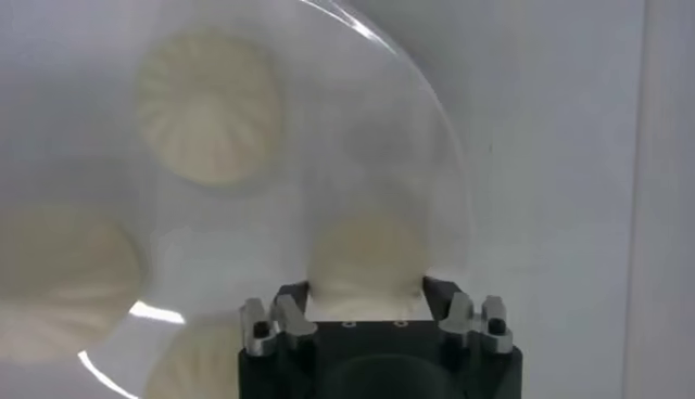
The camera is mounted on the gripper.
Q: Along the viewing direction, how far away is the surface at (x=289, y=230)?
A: 0.245 meters.
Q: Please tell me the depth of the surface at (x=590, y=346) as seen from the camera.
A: 0.307 meters.
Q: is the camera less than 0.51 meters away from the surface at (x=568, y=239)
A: Yes.
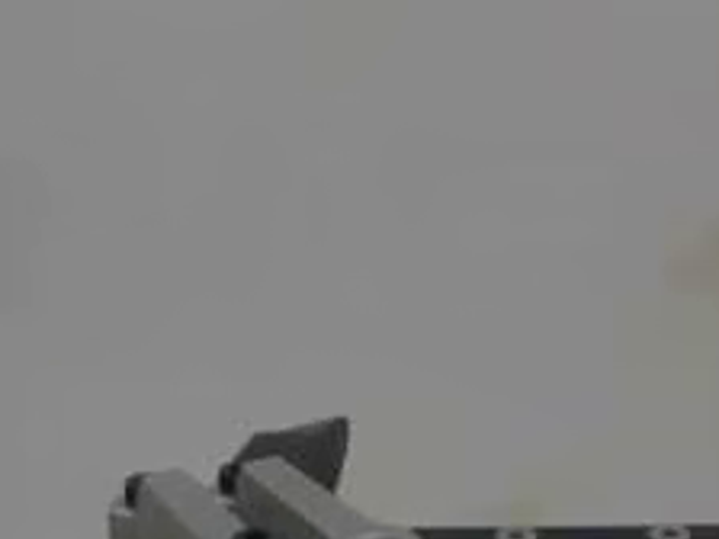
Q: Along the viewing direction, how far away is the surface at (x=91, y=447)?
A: 0.716 meters.
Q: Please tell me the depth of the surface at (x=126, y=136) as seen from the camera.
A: 0.712 meters.
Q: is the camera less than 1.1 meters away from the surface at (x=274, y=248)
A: Yes.
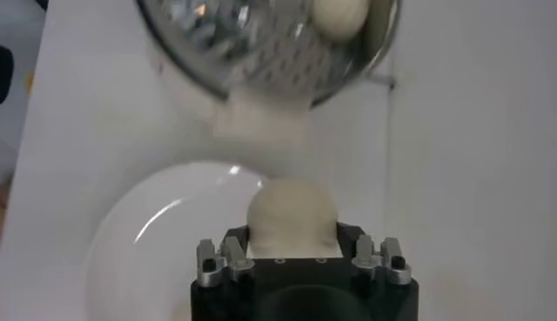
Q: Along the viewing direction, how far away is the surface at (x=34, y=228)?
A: 0.364 meters.
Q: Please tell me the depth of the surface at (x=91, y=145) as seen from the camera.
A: 0.396 meters.
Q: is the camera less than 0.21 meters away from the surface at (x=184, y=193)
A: No.
